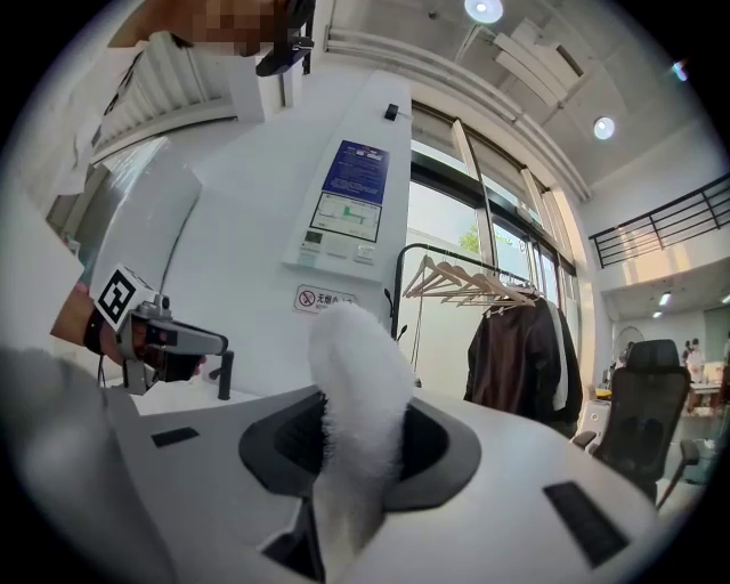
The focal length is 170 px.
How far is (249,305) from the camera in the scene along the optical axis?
2.086 feet

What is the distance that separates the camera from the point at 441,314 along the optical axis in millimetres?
1032

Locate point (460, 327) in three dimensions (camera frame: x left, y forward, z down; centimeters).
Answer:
(-64.9, 106.2, 21.5)

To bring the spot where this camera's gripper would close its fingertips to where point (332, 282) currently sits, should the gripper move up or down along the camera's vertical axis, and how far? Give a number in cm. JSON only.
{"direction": "up", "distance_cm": 11.2}

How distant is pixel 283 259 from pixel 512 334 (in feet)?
3.826

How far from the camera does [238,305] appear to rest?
625mm

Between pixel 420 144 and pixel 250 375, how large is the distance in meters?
2.676

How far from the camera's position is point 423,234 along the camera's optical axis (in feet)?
4.337

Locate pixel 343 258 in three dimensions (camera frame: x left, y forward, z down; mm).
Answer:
(83, 704, -157)

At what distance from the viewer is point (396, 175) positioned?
2.819 feet

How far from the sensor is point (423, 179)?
1.399m

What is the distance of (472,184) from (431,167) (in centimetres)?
49.5

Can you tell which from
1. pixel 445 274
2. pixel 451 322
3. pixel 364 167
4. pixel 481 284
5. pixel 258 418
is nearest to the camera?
pixel 258 418

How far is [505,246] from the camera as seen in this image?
1.495 metres

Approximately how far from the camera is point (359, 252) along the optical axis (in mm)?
723

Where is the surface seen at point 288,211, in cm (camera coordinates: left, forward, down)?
(36.3, 73.7, -40.5)

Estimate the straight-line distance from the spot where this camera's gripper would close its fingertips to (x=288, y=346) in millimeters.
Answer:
628

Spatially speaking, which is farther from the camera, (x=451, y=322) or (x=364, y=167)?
(x=451, y=322)

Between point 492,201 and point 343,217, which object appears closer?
point 343,217

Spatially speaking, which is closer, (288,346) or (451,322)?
(288,346)

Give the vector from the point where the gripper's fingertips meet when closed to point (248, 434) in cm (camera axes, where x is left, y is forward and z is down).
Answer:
(3.3, -6.4, -0.6)

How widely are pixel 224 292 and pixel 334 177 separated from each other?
2.491 feet

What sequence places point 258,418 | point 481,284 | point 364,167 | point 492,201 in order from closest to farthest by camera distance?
point 258,418, point 481,284, point 364,167, point 492,201

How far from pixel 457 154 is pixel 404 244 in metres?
2.344

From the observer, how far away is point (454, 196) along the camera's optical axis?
1483 mm

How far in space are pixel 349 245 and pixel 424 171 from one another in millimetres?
1287

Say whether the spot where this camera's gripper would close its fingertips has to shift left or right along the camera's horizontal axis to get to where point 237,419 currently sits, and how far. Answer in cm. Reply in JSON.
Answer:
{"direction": "left", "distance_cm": 4.2}
